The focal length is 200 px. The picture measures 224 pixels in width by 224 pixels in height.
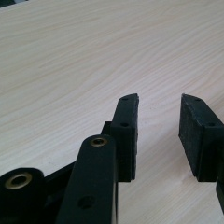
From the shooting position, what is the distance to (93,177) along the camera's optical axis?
0.060 meters

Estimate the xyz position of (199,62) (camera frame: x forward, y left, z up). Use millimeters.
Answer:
(329, -150, 86)

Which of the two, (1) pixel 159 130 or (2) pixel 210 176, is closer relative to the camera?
(2) pixel 210 176

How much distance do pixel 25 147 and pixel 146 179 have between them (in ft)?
0.499

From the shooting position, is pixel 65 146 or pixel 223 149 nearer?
pixel 223 149

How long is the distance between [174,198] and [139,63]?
0.212 meters

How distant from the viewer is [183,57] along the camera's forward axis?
0.336 meters

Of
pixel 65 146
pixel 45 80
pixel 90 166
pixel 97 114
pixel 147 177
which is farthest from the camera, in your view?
pixel 45 80

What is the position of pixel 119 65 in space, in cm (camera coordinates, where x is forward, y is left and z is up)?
(33.1, -1.2, 7.6)

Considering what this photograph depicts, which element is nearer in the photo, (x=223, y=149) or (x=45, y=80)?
(x=223, y=149)

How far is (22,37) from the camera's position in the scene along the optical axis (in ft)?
1.210

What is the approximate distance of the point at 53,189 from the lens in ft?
0.236

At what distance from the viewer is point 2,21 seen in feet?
1.288

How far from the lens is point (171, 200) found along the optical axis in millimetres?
222

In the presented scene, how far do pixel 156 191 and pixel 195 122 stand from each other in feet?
0.558

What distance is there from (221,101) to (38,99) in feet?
0.877

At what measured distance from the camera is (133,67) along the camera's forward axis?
0.327 m

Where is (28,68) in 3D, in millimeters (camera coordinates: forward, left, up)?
(333, 124, 66)

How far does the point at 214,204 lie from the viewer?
0.216 m

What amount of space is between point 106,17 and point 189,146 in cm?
36.6

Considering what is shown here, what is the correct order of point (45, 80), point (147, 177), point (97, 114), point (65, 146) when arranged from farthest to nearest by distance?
point (45, 80) → point (97, 114) → point (65, 146) → point (147, 177)

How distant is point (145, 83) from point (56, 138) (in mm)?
148

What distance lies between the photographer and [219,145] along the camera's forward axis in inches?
2.97
